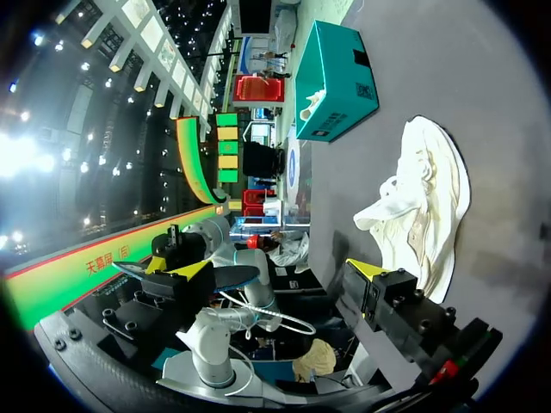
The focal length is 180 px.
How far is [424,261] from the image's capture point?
5.90 inches

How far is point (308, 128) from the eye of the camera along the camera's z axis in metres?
0.556

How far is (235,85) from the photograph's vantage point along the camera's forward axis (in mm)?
6823

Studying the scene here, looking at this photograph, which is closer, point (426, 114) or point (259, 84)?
point (426, 114)

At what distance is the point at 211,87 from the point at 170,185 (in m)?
5.287

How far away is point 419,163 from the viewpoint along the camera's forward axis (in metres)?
0.177

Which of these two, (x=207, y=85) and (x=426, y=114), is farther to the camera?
(x=207, y=85)

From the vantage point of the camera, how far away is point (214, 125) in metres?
7.745

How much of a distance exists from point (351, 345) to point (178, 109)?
892.2cm

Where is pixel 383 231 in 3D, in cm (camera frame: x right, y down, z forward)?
(14.8, 4.7, 22.6)

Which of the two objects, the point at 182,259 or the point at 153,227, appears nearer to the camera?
the point at 182,259

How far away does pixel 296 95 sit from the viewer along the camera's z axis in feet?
2.261

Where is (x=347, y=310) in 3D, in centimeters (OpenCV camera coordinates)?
(21.7, 35.8, 47.1)

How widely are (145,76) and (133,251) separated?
601.1 cm

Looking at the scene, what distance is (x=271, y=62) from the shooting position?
624.8 cm

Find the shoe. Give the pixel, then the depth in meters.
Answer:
[430, 206], 0.162 meters

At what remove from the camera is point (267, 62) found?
6276mm

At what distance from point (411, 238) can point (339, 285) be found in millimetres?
482
